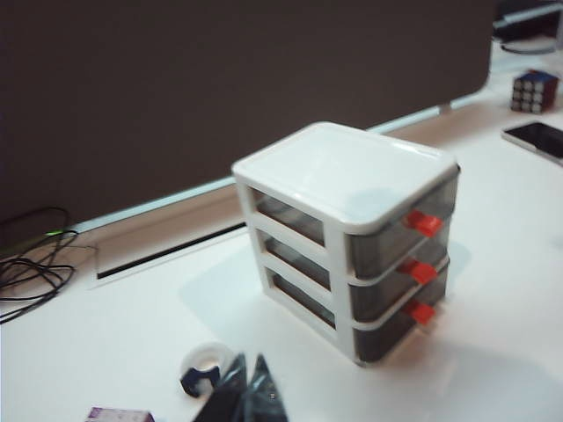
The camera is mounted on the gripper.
Which has more distance from the camera: the phone at (537,136) or the drawer at (376,252)? The phone
I'd like the distance from the camera to the surface at (293,332). I need it in cm. 40.4 cm
the surface at (505,240) or the surface at (363,54) nearer to camera The surface at (505,240)
